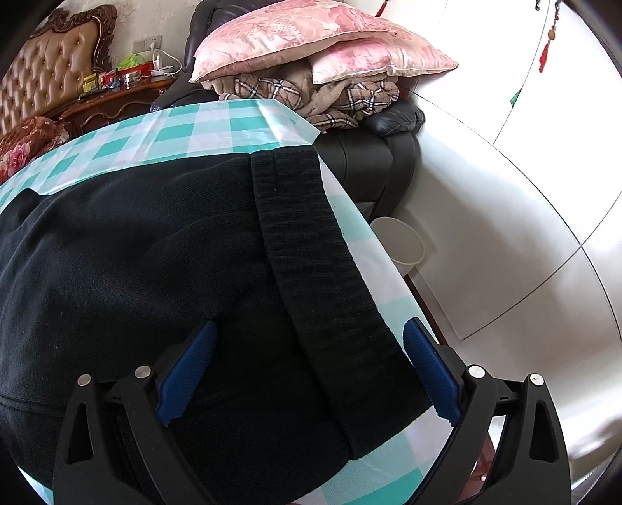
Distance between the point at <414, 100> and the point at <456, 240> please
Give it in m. 0.548 metres or so.
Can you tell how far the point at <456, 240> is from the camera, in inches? Looks like 28.6 inches.
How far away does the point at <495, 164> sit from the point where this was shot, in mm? It's roughly 515 millimetres from the lens.
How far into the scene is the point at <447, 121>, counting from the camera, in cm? I'd estimate 62.0 centimetres.
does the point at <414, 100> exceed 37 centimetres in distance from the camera Yes.
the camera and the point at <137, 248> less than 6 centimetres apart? No.
